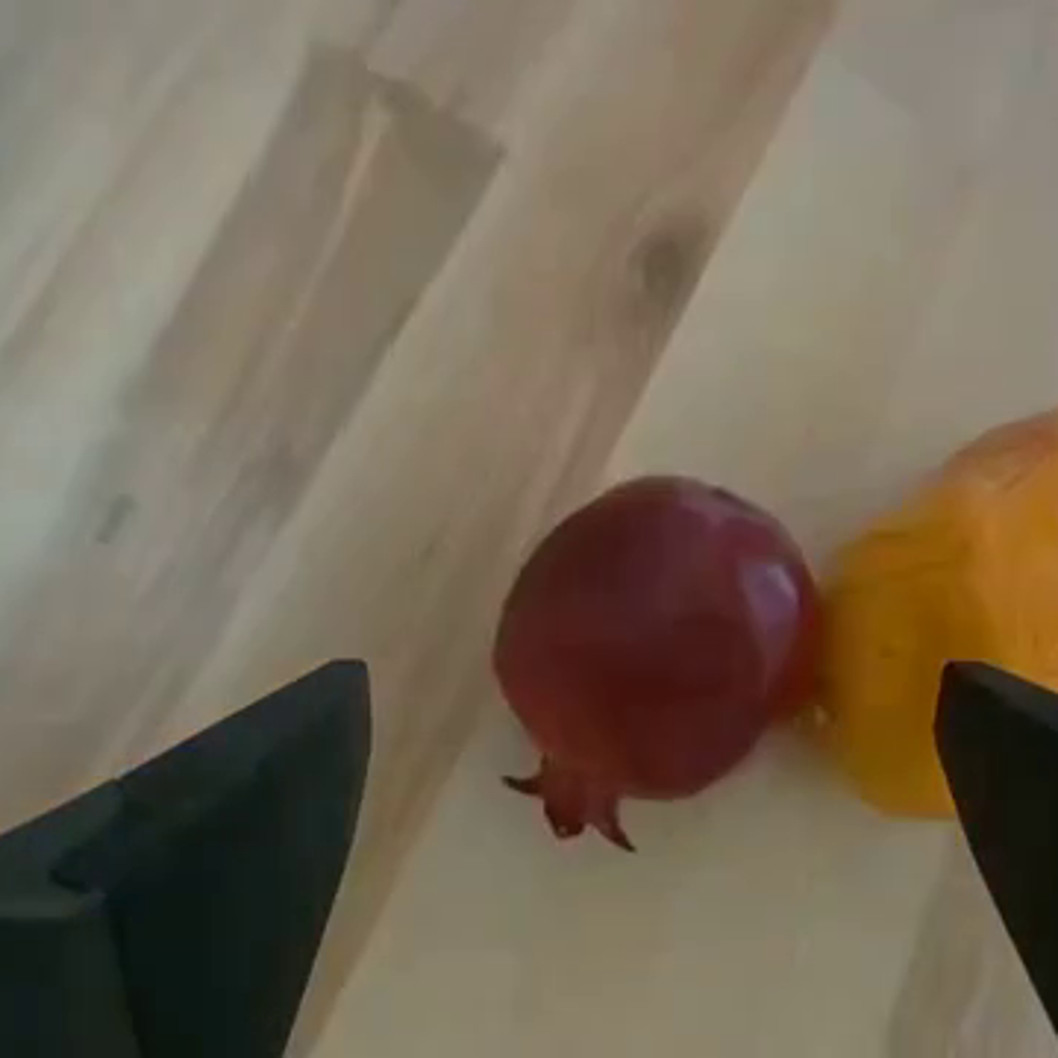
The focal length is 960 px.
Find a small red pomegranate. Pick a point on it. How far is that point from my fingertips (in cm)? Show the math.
Where the fingertips would meet: pixel (673, 706), depth ≈ 11.0 cm
Small red pomegranate: pixel (653, 648), depth ≈ 12.7 cm
Forward = object depth - fingertip depth = 12.7 - 11.0 = 1.7 cm
Right of the fingertips ≈ -0.1 cm
Down from the fingertips ≈ -0.5 cm
Distance = √(forward² + right² + down²) = √(1.7² + (-0.1)² + (-0.5)²) = 1.8 cm
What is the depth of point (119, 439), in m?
0.155
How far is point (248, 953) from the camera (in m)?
0.076
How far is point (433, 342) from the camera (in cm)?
17.0
